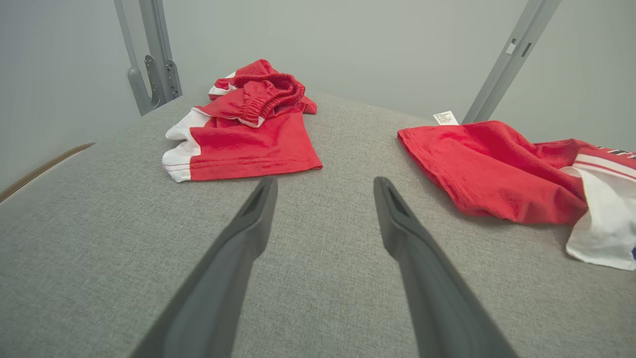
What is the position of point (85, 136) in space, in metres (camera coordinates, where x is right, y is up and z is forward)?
(-0.551, 0.085, 0.560)

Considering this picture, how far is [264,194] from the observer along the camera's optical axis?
96 mm

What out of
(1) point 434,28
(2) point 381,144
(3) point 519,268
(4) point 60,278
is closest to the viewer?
(4) point 60,278

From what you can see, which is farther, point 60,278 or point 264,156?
point 264,156

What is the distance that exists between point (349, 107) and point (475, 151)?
20.5cm

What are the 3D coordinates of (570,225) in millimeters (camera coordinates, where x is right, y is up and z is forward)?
(270, -57, 248)

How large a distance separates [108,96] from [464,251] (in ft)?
2.62

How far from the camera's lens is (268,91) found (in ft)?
0.96

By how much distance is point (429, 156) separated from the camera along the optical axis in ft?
0.91

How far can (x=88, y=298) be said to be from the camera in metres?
0.15

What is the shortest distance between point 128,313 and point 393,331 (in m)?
0.17

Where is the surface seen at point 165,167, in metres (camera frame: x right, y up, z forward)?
(-0.140, 0.004, 0.223)

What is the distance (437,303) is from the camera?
0.06 m

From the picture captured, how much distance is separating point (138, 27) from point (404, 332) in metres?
0.87

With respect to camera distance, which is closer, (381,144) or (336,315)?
(336,315)

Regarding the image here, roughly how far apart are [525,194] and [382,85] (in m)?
0.54

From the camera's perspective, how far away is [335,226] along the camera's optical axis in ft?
0.69

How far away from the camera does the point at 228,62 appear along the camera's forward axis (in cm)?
71.0

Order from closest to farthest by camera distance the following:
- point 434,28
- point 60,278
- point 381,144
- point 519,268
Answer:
point 60,278, point 519,268, point 381,144, point 434,28

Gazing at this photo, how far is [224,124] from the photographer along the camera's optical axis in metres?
0.28

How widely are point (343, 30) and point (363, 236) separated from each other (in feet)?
1.93

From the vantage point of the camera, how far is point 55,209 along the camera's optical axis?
0.625 ft

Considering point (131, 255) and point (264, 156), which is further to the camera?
point (264, 156)
